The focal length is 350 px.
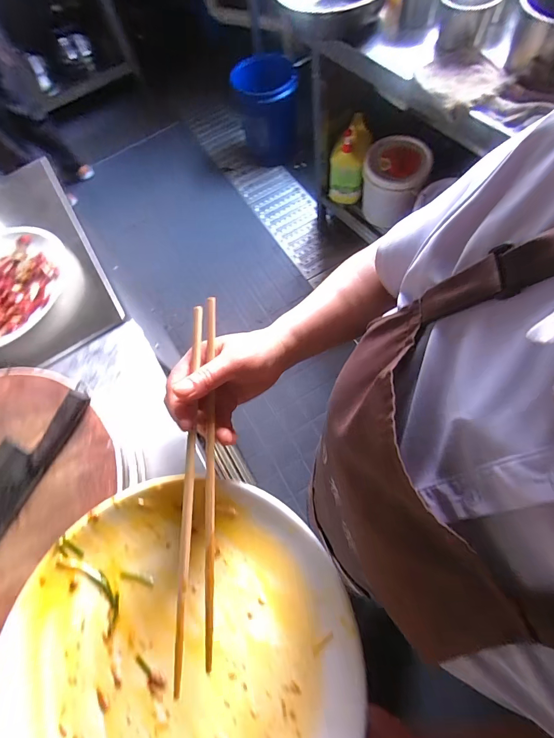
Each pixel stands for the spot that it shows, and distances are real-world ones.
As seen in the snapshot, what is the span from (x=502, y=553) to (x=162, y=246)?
2318 mm

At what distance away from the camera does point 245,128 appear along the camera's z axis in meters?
2.05

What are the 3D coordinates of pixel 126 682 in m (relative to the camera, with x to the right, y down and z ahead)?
(-0.124, 0.259, 0.285)

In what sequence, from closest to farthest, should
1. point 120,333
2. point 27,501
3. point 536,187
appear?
point 536,187, point 27,501, point 120,333

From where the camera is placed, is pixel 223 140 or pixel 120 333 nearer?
pixel 120 333

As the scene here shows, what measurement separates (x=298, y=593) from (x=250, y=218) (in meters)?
2.05

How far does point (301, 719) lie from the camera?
10.61 inches

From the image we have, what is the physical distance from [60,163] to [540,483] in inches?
104.84

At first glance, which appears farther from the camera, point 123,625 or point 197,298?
point 197,298

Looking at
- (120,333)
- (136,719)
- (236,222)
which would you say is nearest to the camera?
(136,719)

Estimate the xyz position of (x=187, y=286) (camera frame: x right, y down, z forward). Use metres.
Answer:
(-0.449, -0.415, 1.734)

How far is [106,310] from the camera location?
2.576 feet

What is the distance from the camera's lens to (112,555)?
324 millimetres

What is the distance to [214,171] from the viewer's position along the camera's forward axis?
215.0 centimetres

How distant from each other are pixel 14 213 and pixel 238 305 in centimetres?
89.7

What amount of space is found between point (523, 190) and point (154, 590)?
411 millimetres

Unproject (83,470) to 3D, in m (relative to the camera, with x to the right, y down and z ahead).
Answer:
(-0.288, 0.152, 0.514)

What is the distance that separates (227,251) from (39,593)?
1.90 metres

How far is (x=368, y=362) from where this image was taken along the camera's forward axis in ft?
0.91

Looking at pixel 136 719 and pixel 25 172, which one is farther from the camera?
pixel 25 172

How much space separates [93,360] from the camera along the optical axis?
0.68 meters

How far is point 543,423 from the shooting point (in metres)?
0.16

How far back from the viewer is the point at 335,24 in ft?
3.05
